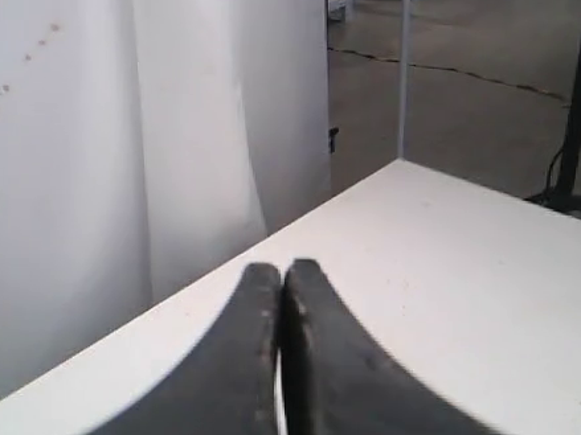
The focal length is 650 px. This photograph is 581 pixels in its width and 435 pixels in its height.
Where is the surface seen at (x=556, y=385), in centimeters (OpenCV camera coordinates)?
(24.0, 15.0, 61.6)

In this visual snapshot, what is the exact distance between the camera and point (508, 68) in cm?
325.8

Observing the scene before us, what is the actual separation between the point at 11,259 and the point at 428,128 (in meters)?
2.227

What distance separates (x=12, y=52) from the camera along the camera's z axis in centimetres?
64.6

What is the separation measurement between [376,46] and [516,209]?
10.117 feet

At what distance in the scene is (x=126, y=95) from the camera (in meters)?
0.756

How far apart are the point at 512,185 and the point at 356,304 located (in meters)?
1.733

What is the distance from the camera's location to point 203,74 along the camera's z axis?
774mm

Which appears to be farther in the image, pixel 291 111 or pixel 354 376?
pixel 291 111

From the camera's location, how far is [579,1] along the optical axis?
420.2cm

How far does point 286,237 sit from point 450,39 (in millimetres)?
3225

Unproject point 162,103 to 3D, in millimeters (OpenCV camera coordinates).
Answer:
(-154, -137, 771)

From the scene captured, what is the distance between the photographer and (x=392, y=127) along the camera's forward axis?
278.3 cm

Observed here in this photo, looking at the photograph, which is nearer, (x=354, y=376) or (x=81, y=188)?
(x=354, y=376)

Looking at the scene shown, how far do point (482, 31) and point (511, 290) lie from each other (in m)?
3.417

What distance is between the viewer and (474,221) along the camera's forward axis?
0.844 metres

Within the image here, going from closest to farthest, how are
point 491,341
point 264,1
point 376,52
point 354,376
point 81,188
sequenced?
1. point 354,376
2. point 491,341
3. point 81,188
4. point 264,1
5. point 376,52

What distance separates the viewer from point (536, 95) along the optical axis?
9.726 feet

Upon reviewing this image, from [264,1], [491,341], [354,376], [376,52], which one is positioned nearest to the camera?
[354,376]

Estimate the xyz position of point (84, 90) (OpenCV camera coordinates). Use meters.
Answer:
(-0.231, -0.142, 0.717)

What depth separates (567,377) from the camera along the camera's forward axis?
0.623 meters

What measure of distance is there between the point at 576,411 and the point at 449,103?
2.501m

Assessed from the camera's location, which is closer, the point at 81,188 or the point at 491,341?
the point at 491,341
